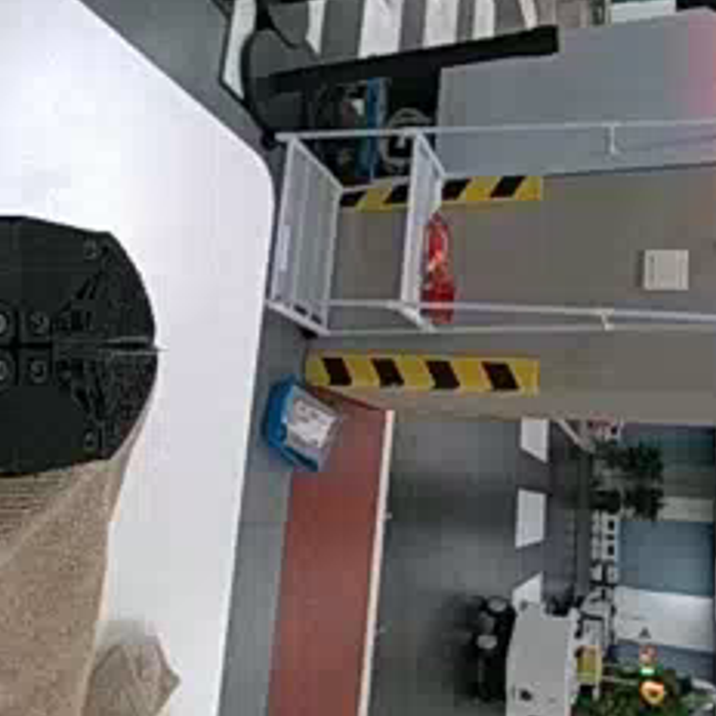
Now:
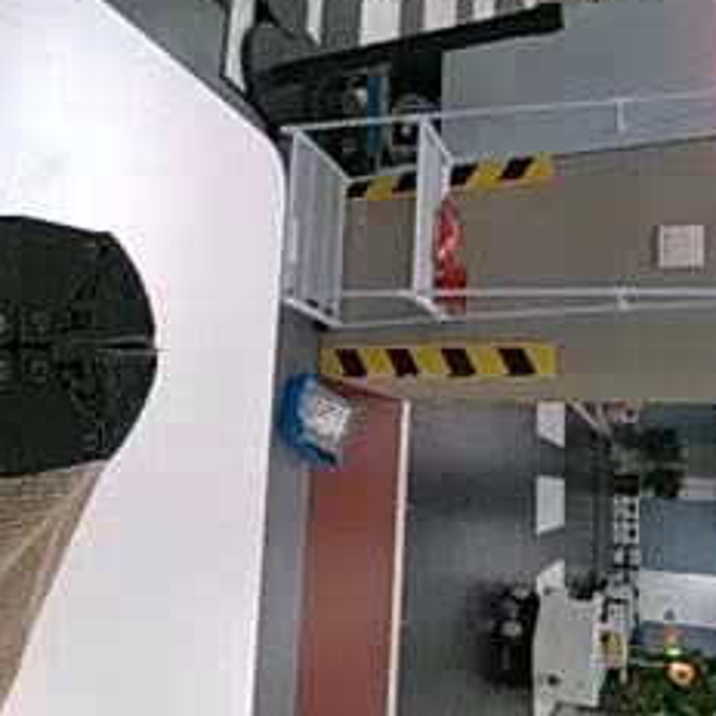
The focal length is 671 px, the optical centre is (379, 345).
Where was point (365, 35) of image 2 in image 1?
[365, 47]
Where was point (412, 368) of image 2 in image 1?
[396, 379]
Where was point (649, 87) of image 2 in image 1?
[641, 113]
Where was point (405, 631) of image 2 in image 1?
[380, 640]
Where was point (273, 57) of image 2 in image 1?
[272, 64]
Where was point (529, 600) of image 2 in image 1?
[505, 613]
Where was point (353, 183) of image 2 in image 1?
[346, 193]
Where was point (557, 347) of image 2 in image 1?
[541, 363]
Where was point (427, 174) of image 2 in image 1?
[419, 187]
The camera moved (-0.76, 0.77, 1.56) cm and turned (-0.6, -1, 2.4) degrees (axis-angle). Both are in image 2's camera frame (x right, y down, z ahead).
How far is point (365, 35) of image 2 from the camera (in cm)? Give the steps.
In image 1: (365, 47)
Lens distortion: small
Corrected for the turn = (365, 47) rotated by (0.6, 1, -2.4) degrees = (364, 39)
Disparity in y = 39 − 35 = 4 px, too small to triangulate
Estimated depth ≈ 266.1 cm
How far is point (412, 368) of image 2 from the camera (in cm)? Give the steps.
In image 1: (396, 379)
Lens distortion: small
Corrected for the turn = (396, 379) rotated by (0.6, 1, -2.4) degrees = (409, 371)
Disparity in x = 409 − 412 = -3 px, too small to triangulate
Estimated depth ≈ 220.5 cm
